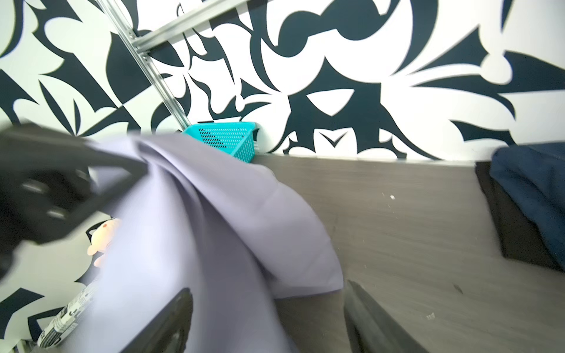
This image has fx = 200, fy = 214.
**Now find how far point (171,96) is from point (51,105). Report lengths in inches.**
About 13.2 inches.

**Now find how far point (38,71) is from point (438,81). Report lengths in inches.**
About 36.4 inches.

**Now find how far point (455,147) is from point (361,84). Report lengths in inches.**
About 10.0 inches.

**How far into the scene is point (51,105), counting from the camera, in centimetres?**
About 52.1 centimetres from the camera.

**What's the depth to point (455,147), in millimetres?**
450 millimetres or so.

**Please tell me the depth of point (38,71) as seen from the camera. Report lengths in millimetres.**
That's 497 millimetres.

